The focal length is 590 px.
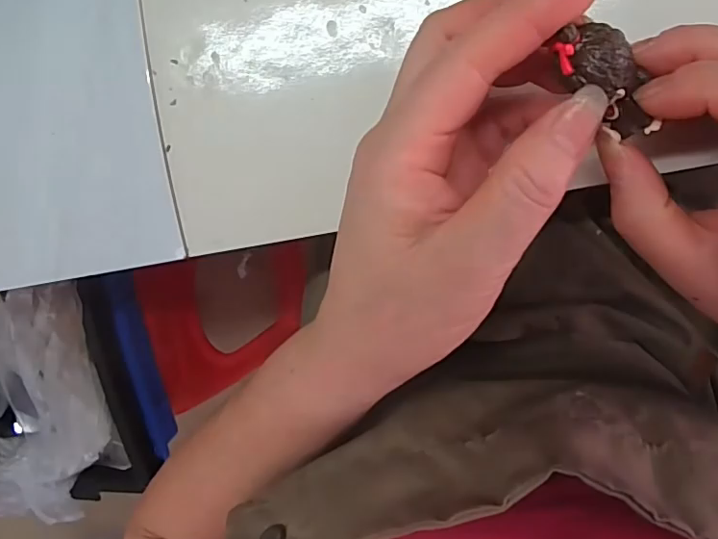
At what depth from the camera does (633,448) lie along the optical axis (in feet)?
0.687

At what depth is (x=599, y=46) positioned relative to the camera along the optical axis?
150 mm

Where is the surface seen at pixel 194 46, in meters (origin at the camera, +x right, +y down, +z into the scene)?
(-0.077, -0.100, 0.249)

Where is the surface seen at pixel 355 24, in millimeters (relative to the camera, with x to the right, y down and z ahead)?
(-3, -101, 229)

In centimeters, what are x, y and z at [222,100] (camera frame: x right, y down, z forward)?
(-6.2, -7.4, 25.2)

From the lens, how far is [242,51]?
0.244 m

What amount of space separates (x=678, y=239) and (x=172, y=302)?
60.3 cm

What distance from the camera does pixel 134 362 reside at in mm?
599

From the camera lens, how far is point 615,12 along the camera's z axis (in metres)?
0.204

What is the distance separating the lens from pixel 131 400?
0.582m

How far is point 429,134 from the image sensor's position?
0.543 ft

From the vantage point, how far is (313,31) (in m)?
0.235

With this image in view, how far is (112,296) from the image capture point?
1.839 ft
